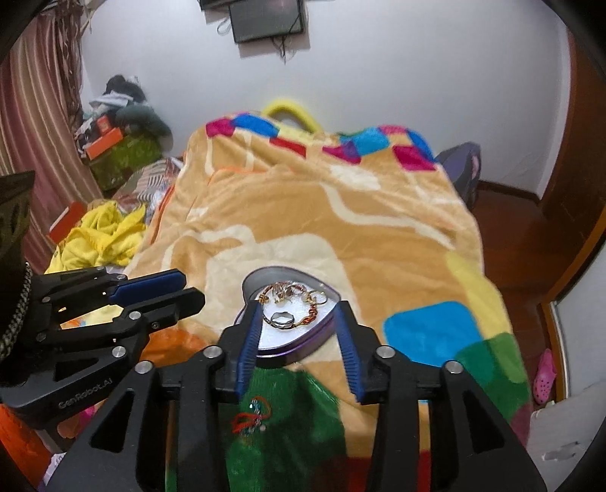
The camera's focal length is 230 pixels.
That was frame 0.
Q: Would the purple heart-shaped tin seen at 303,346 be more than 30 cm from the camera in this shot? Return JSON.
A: {"result": false}
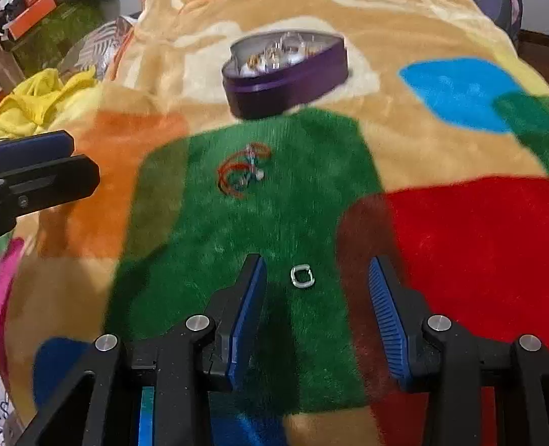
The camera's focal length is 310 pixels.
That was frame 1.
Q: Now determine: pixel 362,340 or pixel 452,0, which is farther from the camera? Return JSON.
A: {"result": "pixel 452,0"}
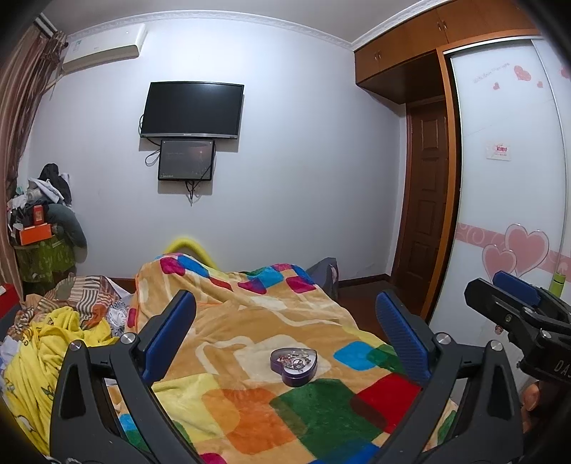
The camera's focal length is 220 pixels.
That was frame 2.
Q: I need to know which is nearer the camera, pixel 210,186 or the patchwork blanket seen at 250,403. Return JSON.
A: {"result": "patchwork blanket seen at 250,403"}
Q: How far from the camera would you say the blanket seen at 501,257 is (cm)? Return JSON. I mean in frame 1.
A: {"result_cm": 11.6}
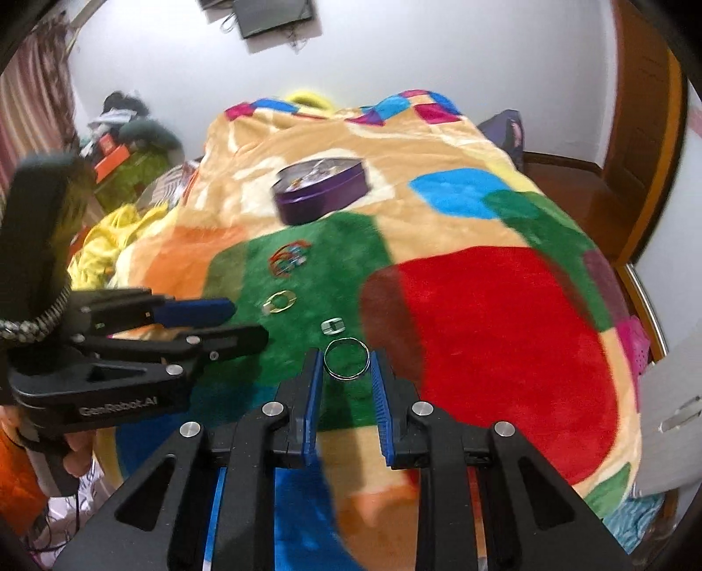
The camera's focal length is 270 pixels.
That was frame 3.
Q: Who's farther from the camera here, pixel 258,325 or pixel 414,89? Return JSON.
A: {"result": "pixel 414,89"}
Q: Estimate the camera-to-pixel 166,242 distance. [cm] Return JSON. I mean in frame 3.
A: {"result_cm": 23.7}
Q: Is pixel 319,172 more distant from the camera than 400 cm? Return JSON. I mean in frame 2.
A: {"result": false}
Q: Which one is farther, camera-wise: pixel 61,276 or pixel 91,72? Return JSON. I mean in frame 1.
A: {"result": "pixel 91,72"}
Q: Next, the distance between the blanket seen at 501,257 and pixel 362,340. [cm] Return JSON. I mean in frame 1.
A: {"result_cm": 7.5}
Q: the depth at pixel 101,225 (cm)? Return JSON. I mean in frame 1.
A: {"result_cm": 17.2}
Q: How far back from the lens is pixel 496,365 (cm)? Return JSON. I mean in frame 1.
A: {"result_cm": 5.9}
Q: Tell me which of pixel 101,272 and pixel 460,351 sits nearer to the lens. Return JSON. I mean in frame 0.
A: {"result": "pixel 101,272"}
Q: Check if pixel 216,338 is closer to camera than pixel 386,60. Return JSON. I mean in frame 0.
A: {"result": true}
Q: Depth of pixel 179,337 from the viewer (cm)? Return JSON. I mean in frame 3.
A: {"result_cm": 11.4}
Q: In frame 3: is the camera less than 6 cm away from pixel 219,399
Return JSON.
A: {"result": false}
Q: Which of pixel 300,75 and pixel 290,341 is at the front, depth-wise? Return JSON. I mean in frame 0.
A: {"result": "pixel 290,341"}
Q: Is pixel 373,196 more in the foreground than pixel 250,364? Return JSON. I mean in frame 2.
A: {"result": false}
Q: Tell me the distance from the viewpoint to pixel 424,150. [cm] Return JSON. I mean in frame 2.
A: {"result_cm": 177.3}
